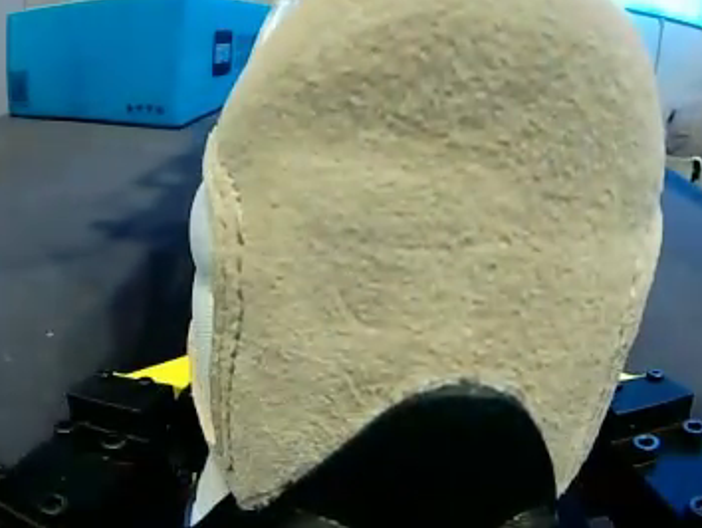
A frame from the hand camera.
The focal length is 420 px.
<question>how about point (332, 249), is it farther than 0.02 m from the camera</question>
<answer>Yes.</answer>
<question>Is point (147, 145) or point (627, 270) the nearer one? Answer in a sentence.</question>
<answer>Between point (147, 145) and point (627, 270), the one closer to the camera is point (627, 270).</answer>
<question>I need the actual distance from point (332, 249) to the teal box at pixel (127, 58), not the on-screen one. (Unit: m) Round it. Answer in a sentence.</question>
<answer>The direct distance between point (332, 249) and the teal box at pixel (127, 58) works out to 0.43 m.</answer>
<question>How far back from the lens is the teal box at pixel (127, 58)? (Unit: m) Round it. Answer in a sentence.</question>
<answer>The z-distance from the camera to the teal box at pixel (127, 58) is 0.35 m.</answer>
<question>Find the distance between point (665, 197) and the camera. (Unit: m) Round it. Tell me briefly.</question>
<answer>The distance between the lens and point (665, 197) is 0.36 m.</answer>
<question>Compare the depth of point (161, 235) and point (203, 28). Which is farther? Answer in a sentence.</question>
<answer>In this photo, of point (161, 235) and point (203, 28), the more distant one is point (203, 28).</answer>
<question>How far away from the viewer does point (474, 6) sit? (Unit: m) Round it. Tell me briefly.</question>
<answer>The distance from the camera to point (474, 6) is 0.04 m.</answer>
<question>How distant is point (627, 270) from point (147, 145)? (Unit: m) Round it. Tell me briefly.</question>
<answer>The straight-line distance between point (147, 145) and point (627, 270) is 0.38 m.</answer>
